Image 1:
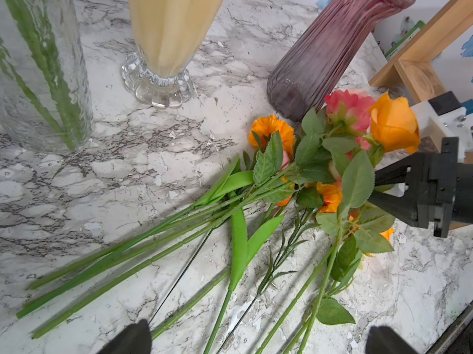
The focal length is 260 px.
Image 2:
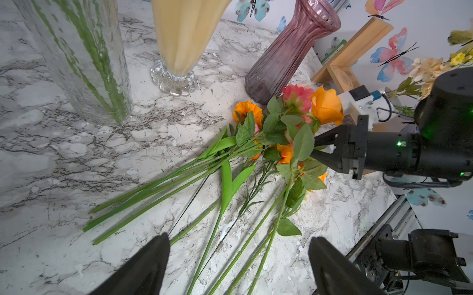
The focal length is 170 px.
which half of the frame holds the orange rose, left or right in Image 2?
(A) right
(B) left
A
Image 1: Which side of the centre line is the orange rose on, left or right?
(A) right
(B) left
A
